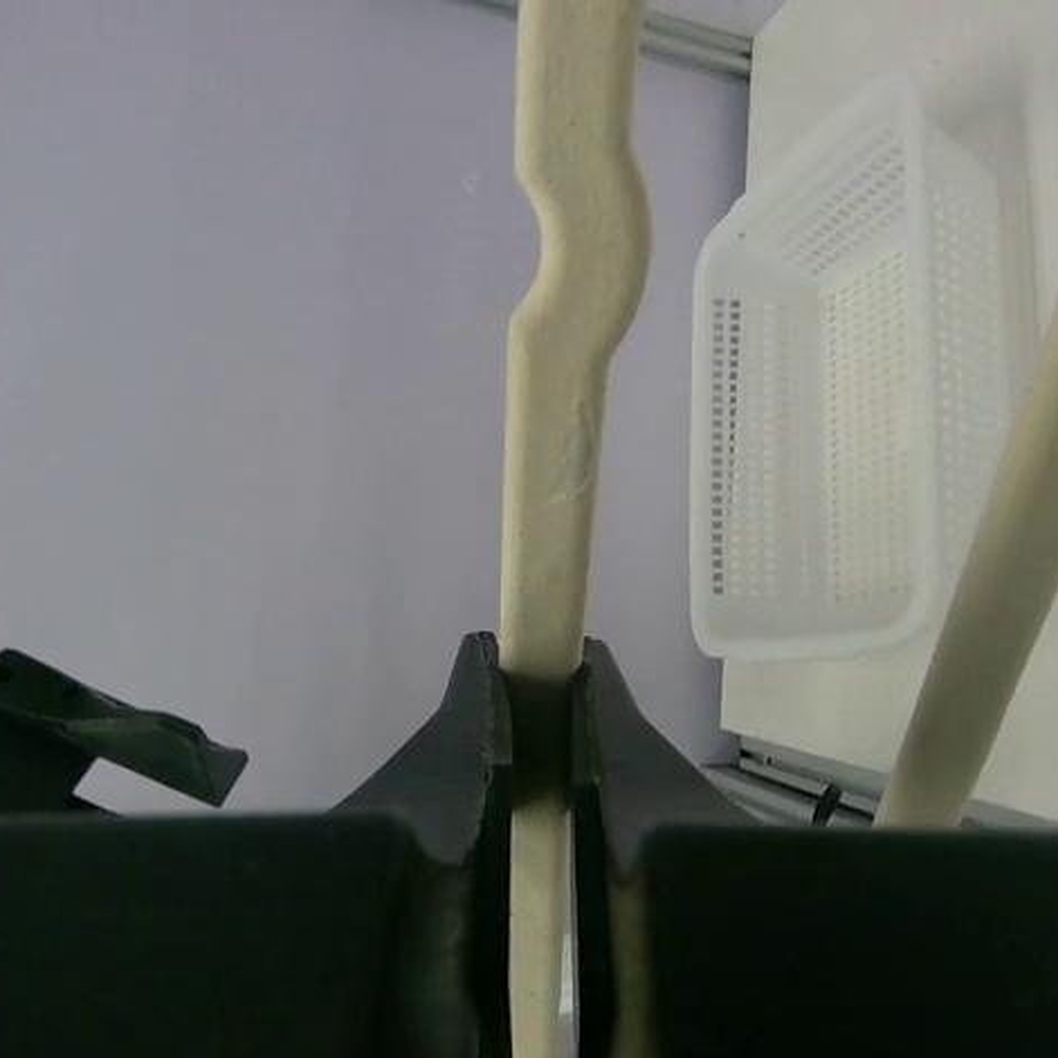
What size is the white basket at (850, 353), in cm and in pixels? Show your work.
Physical span ≈ 34.8 cm
Edge pixels: (847, 657), (855, 103)
Apparent span = √((855 - 847)² + (657 - 103)²) = 554 px
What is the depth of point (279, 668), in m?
0.744
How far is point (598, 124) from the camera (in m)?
0.090
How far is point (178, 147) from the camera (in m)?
0.738
